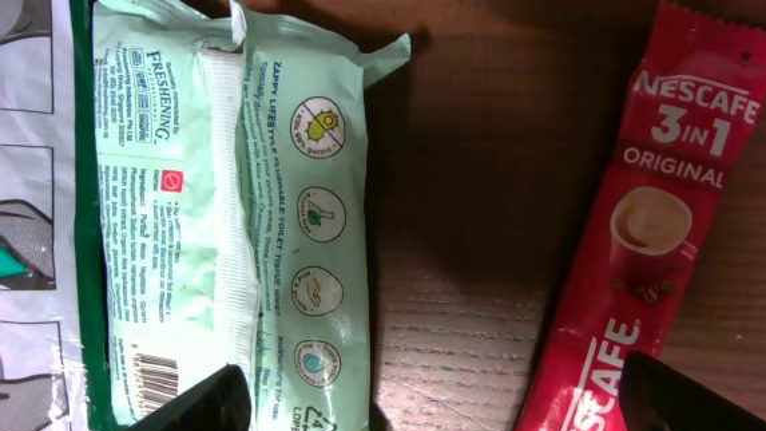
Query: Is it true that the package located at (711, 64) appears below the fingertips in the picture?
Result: no
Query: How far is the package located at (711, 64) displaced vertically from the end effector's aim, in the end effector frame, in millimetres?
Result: up 66 millimeters
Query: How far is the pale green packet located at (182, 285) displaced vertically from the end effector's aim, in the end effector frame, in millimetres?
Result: up 15 millimeters
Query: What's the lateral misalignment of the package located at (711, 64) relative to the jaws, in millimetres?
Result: right 68 millimeters
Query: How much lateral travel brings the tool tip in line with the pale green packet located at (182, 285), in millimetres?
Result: left 61 millimeters
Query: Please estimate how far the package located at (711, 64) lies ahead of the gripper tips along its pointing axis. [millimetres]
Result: 39 millimeters
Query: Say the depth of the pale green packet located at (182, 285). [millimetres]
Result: 110 millimeters
